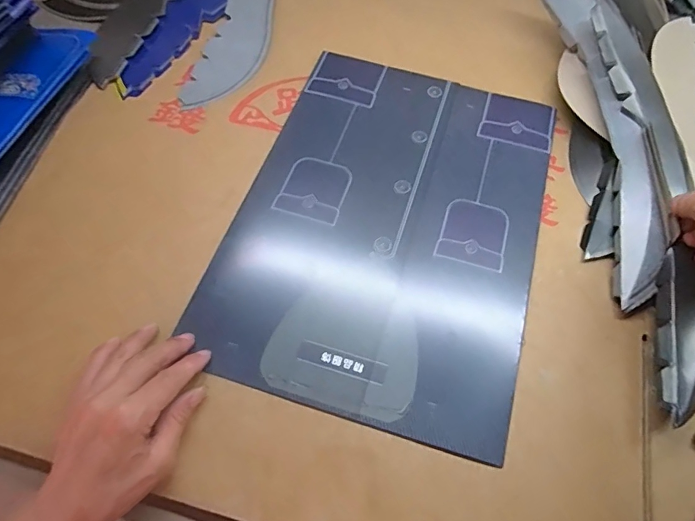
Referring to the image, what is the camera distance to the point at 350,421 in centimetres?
35.6

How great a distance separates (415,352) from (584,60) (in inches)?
15.25

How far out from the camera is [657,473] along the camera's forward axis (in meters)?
0.34

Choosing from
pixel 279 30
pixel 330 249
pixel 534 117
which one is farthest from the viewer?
pixel 279 30

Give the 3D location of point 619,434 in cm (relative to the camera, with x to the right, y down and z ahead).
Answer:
(21.7, 13.8, 35.0)

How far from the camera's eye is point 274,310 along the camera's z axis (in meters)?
0.40

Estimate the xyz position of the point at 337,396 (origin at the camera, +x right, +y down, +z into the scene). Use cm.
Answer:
(-0.7, 10.8, 36.4)

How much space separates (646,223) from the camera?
0.40 m

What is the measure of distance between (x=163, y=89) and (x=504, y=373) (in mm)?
462

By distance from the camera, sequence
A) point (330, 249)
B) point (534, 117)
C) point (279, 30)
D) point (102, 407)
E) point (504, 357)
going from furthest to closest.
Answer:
point (279, 30), point (534, 117), point (330, 249), point (504, 357), point (102, 407)

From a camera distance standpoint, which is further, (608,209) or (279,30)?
(279,30)

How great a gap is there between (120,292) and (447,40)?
0.49 meters

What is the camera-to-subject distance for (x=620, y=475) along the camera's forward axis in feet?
1.11

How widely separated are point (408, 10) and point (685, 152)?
38.4 cm

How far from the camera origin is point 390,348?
383mm

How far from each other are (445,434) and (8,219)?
0.43 meters

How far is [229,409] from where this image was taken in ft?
1.18

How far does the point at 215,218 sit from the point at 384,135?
7.59 inches

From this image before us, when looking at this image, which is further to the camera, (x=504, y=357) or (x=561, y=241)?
(x=561, y=241)

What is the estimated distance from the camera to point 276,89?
520mm

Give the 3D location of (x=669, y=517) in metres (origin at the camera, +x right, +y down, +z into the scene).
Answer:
(0.239, 0.191, 0.324)

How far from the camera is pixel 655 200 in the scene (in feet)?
1.32

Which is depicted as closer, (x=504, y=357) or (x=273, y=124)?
(x=504, y=357)
